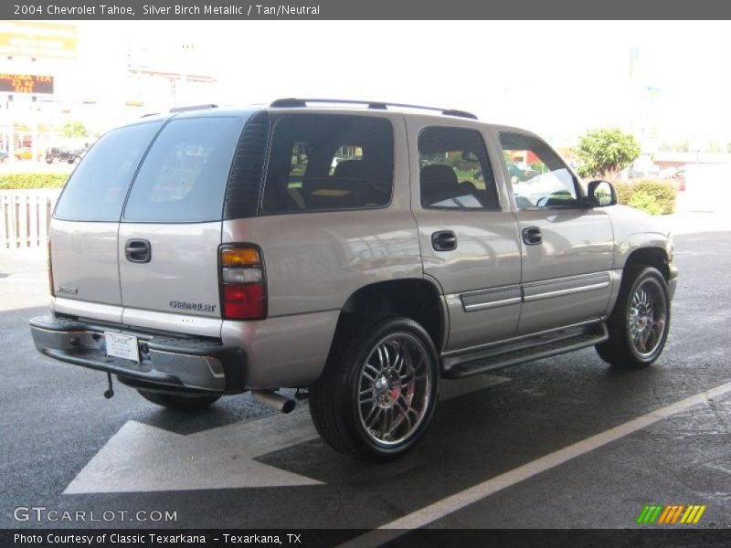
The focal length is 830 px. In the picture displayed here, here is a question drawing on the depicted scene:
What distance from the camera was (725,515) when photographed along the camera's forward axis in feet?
13.1

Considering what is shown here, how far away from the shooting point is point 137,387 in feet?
15.9

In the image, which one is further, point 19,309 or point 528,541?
point 19,309

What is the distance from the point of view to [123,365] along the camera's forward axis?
453cm

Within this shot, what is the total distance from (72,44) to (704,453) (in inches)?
1921

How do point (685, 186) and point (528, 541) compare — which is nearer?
point (528, 541)

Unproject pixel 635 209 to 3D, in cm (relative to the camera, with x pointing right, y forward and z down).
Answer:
(227, 700, -54)

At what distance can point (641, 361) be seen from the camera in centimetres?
677

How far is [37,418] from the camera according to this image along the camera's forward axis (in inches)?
216

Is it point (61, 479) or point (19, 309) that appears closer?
point (61, 479)

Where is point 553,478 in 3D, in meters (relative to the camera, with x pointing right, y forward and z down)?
(1.00, 4.44, 1.09)

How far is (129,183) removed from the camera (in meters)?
4.77

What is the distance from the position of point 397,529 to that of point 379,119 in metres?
2.41

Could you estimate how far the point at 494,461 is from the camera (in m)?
4.71

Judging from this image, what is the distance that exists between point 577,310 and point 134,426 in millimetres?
3213

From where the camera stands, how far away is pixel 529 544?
3686mm

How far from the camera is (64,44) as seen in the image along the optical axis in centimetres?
4747

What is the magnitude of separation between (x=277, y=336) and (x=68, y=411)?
224cm

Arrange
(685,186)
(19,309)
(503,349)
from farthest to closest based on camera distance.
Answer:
(685,186) > (19,309) > (503,349)

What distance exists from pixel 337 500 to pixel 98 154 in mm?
2622

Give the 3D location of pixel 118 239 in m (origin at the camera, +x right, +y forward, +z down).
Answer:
(-1.38, 4.63, -0.19)

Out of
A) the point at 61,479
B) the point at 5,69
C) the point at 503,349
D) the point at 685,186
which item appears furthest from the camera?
the point at 5,69

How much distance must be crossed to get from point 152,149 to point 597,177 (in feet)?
74.0
